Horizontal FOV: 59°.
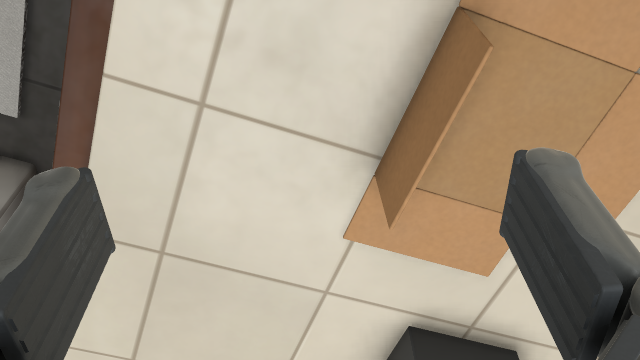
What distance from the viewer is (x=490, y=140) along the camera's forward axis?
42.2cm

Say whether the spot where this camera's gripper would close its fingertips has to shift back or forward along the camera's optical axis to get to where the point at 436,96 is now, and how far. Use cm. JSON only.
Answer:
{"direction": "forward", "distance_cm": 22.8}

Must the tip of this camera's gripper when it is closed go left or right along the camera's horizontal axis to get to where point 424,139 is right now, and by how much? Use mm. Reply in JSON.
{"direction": "right", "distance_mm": 71}

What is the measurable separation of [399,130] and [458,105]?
82 millimetres

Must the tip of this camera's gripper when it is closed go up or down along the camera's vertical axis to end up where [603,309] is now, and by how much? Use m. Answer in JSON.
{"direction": "down", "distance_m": 0.018}

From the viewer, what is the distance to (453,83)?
1.132 ft

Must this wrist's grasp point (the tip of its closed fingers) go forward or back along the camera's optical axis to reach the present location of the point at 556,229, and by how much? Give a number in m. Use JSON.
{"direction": "back", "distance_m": 0.028}

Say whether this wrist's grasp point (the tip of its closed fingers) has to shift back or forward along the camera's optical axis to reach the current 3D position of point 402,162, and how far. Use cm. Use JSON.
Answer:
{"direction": "forward", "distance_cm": 25.5}

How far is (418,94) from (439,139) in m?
0.059

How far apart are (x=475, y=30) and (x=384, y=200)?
13.4cm

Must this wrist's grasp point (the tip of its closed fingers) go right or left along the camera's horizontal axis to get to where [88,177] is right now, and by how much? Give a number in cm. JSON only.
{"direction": "left", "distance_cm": 4.9}

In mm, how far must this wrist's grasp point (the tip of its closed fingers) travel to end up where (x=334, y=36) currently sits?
261

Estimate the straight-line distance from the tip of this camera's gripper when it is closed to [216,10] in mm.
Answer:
264

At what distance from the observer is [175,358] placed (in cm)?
56.2

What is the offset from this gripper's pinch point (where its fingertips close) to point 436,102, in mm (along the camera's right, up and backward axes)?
(78, 54, -226)

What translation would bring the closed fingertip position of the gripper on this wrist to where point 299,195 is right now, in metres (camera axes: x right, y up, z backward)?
(-0.013, -0.008, -0.315)

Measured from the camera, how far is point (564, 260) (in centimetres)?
10.5

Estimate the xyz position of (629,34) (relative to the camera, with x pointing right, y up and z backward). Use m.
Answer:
(0.207, 0.097, -0.378)

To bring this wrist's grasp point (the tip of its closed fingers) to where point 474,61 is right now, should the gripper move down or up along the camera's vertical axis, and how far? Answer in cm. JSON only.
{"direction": "up", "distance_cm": 7.3}

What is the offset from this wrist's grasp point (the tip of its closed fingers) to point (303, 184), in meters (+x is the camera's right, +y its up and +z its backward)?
(-0.010, 0.001, -0.309)
